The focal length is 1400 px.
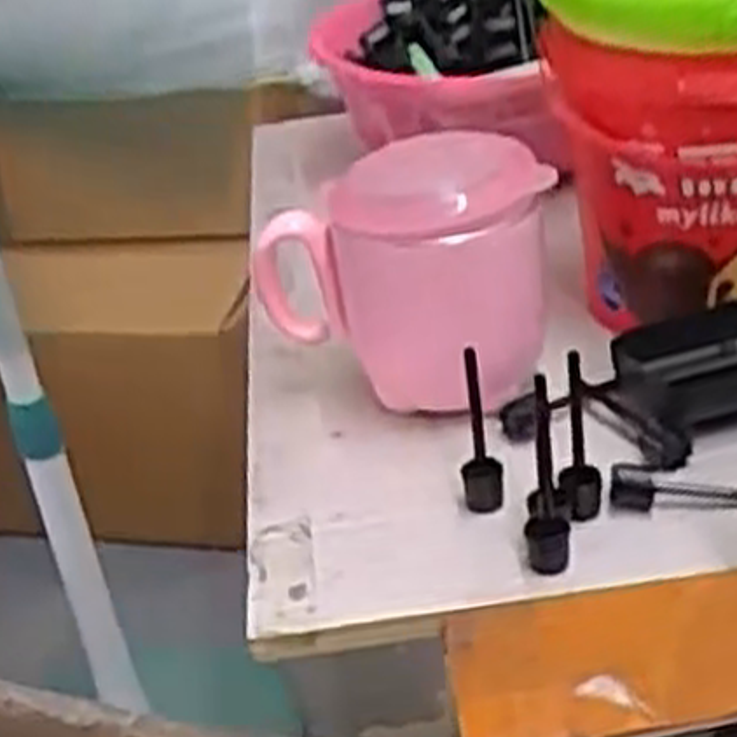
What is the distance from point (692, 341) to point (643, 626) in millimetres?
150

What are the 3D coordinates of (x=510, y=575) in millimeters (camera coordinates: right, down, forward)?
(47, 69, 462)

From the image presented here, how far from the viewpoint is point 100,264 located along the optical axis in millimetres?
1823

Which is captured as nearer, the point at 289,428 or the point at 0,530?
the point at 289,428

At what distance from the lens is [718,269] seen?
0.537 metres

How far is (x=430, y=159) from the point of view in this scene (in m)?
0.522

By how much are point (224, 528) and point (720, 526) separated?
1.252 metres

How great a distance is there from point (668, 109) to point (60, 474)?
32.35 inches

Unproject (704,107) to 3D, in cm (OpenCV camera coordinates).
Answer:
(12.1, -9.4, 50.8)

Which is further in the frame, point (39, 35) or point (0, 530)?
point (0, 530)

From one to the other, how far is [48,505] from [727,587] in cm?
91.4

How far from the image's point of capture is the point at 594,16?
1.700 feet

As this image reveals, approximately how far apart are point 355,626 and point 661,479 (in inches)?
4.68

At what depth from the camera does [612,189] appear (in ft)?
1.764

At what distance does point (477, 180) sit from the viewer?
50.1 centimetres

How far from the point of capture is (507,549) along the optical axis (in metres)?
0.471

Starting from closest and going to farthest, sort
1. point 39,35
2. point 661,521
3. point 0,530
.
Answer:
point 661,521 < point 39,35 < point 0,530

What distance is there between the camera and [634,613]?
433 mm

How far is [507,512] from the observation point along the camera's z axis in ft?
1.603

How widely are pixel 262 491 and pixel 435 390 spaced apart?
0.271ft

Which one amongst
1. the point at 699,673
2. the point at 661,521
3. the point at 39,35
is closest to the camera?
the point at 699,673

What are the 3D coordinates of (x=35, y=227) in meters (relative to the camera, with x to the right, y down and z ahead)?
(-0.407, -0.171, 1.753)
